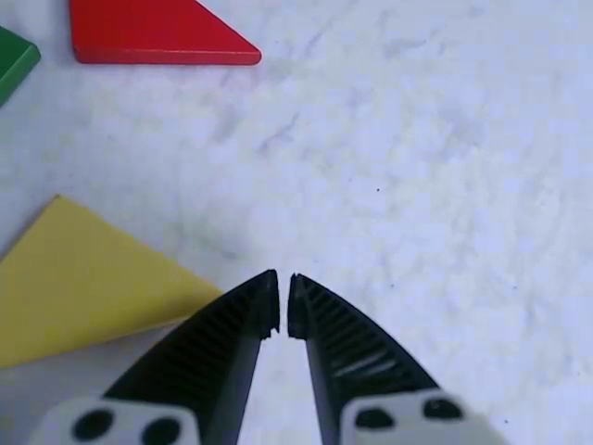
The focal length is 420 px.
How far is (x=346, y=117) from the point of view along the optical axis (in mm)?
182

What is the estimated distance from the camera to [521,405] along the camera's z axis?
17.4 centimetres

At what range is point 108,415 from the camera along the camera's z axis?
0.075 metres

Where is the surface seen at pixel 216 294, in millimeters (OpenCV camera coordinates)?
(-31, 25, 144)

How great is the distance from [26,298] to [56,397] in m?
0.032

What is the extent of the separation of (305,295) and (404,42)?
0.143 metres

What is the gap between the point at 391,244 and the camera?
17.3 centimetres

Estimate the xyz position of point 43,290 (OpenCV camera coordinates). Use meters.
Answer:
(-0.080, 0.021, 0.128)

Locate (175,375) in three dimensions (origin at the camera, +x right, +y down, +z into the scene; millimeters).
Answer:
(-28, 33, 89)

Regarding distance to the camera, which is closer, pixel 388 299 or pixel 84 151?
pixel 84 151

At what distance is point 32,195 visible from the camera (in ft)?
0.454

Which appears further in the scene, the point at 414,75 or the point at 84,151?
the point at 414,75

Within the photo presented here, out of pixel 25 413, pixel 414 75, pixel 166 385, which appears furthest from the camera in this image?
pixel 414 75

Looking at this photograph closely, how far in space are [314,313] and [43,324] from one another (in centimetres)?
8.3

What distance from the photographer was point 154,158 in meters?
0.153

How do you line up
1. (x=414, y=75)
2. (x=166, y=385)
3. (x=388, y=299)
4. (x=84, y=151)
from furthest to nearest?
(x=414, y=75), (x=388, y=299), (x=84, y=151), (x=166, y=385)

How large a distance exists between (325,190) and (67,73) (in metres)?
0.104

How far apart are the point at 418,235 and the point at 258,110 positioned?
0.085 m

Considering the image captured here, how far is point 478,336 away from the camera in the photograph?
0.575ft

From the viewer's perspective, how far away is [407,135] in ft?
0.620

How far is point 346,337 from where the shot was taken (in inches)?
3.98

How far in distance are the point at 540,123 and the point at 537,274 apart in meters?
0.079

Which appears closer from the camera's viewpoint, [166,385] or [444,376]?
[166,385]
